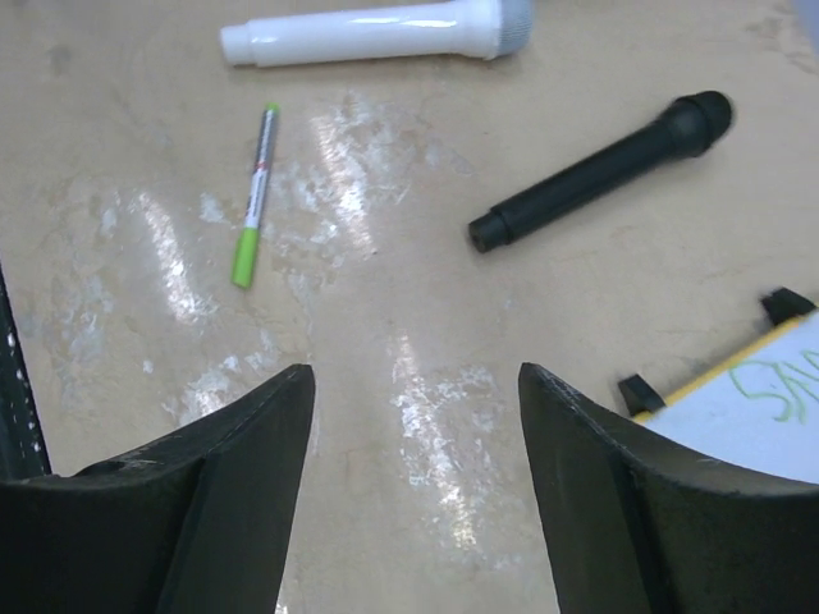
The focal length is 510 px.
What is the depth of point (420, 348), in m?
0.36
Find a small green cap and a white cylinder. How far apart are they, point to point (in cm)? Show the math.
Small green cap: pixel (248, 242), depth ≈ 35.2 cm
White cylinder: pixel (456, 26), depth ≈ 37.5 cm
Offset across the image ≈ 22.2 cm
Depth offset = 37.5 - 35.2 = 2.3 cm
Distance = sqrt(offset across the image^2 + depth offset^2) = sqrt(22.2^2 + 2.3^2) = 22.3 cm
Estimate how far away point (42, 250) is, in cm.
33.9
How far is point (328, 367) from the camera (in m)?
0.35
